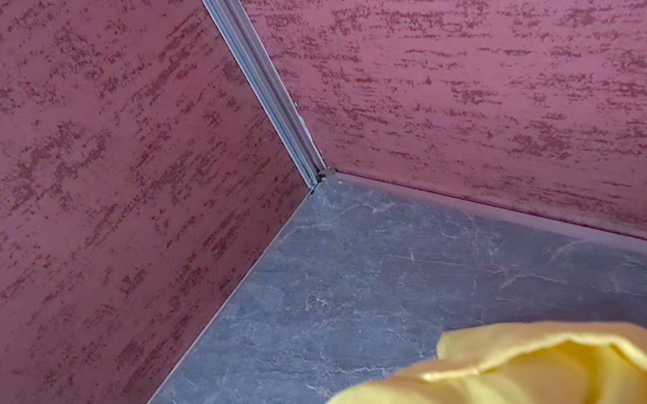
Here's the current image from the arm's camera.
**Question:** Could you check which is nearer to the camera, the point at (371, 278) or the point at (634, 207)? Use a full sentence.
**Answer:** The point at (371, 278) and the point at (634, 207) differ in depth, and the closer of them is the point at (634, 207).

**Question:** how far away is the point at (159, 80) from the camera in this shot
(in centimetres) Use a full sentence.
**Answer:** Looking through the camera, the point at (159, 80) is about 67.4 cm away.

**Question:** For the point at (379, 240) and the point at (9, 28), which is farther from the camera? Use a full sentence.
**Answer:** For the point at (379, 240) versus the point at (9, 28), the deeper object is the point at (379, 240).

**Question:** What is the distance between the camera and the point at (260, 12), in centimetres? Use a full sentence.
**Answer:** Looking through the camera, the point at (260, 12) is about 69.7 cm away.

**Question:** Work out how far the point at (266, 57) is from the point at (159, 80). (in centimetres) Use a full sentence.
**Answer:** Measured in 3D, the distance from the point at (266, 57) to the point at (159, 80) is 16.6 cm.

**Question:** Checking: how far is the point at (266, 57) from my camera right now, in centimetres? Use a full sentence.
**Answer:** The distance between the lens and the point at (266, 57) is 75.6 cm.

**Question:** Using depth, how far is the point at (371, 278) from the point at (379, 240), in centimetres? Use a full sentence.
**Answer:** In the real scene, the point at (371, 278) and the point at (379, 240) are separated by 6.5 cm, point to point.

